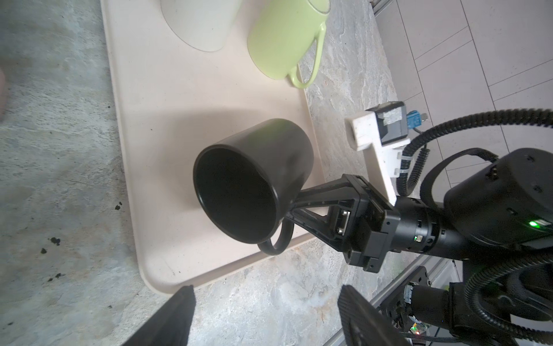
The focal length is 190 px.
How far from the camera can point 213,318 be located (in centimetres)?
20.9

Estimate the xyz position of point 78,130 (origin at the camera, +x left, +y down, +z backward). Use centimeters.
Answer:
(17.2, -4.7, -17.7)

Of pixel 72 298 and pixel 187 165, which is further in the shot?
pixel 187 165

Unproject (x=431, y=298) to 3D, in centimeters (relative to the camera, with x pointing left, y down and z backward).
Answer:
(-31.4, 20.2, -36.7)

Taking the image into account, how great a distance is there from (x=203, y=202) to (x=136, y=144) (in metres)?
0.100

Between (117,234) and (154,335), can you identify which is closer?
(154,335)

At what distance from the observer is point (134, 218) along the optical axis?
0.595 ft

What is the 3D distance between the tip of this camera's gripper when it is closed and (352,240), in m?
0.142

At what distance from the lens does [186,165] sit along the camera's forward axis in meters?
0.219

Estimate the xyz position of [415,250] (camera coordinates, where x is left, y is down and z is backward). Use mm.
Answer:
(-159, 65, -206)

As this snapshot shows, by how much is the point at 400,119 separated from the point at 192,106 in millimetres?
223

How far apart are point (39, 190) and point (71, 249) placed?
2.05 inches

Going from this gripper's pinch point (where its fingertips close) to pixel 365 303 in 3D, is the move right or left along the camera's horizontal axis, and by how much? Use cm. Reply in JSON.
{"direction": "right", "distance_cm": 4.2}

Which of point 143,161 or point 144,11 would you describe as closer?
point 143,161

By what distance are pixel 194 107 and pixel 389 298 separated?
1.519ft

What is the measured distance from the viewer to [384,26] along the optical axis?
2.170 ft

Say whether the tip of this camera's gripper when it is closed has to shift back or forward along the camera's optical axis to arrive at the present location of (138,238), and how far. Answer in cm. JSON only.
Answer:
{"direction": "forward", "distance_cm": 8.6}

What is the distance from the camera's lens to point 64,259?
0.157 meters

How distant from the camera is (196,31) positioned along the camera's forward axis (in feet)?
0.758

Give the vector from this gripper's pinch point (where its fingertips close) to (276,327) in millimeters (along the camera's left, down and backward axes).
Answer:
(-13, 119, -152)

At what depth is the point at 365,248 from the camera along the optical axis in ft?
0.600

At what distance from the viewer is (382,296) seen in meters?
0.372

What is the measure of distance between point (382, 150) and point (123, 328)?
276 mm

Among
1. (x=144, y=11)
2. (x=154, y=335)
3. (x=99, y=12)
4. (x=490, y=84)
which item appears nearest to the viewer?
(x=154, y=335)

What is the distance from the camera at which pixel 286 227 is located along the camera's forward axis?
221 mm

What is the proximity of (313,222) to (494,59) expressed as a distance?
2.172ft

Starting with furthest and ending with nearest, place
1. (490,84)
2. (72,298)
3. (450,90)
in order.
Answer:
(450,90) > (490,84) > (72,298)
